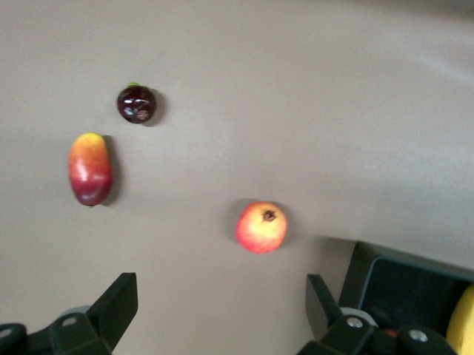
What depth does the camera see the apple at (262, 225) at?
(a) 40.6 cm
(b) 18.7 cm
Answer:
a
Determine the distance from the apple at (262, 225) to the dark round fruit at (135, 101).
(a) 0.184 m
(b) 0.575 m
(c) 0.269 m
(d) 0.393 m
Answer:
c
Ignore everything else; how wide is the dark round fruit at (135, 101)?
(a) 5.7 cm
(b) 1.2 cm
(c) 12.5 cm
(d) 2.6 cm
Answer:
a
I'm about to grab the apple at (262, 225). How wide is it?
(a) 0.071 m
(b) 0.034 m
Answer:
a
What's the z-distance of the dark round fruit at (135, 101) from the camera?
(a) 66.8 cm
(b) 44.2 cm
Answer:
b
